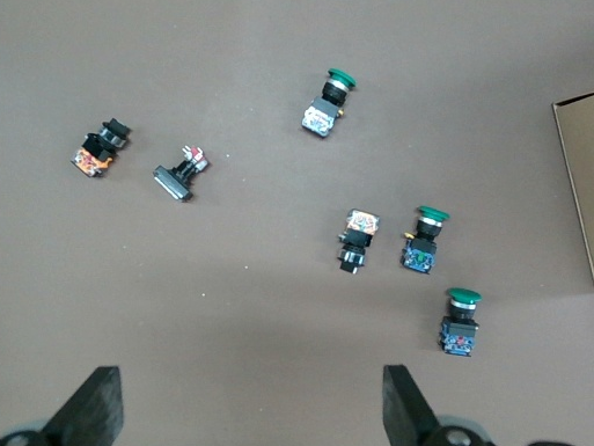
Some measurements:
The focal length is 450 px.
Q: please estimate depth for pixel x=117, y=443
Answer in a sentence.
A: From the viewpoint of this photo, pixel x=117, y=443 is 23.5 inches away.
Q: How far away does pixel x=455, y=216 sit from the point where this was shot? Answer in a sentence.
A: The distance from the camera to pixel x=455, y=216 is 22.4 inches.
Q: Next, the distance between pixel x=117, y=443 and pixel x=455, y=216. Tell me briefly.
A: Straight-line distance, pixel x=117, y=443 to pixel x=455, y=216: 21.2 inches.
